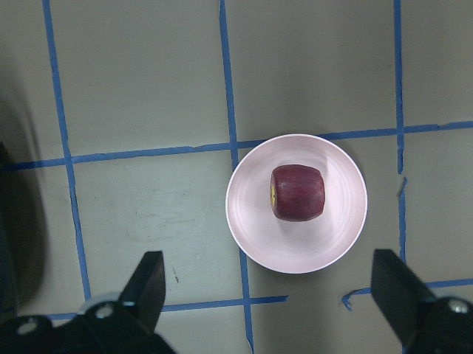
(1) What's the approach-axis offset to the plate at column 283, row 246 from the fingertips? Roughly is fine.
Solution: 33 cm
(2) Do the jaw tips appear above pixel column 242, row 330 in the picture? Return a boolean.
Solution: true
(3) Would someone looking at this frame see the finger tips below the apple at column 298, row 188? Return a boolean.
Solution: true
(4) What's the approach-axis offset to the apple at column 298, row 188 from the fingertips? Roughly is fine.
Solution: 26 cm
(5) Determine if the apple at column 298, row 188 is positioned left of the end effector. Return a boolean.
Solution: false
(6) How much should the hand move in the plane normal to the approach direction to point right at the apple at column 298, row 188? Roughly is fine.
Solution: right 5 cm / down 3 cm
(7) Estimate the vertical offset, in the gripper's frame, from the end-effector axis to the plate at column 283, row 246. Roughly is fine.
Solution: down 13 cm
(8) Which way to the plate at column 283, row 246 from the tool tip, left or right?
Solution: right
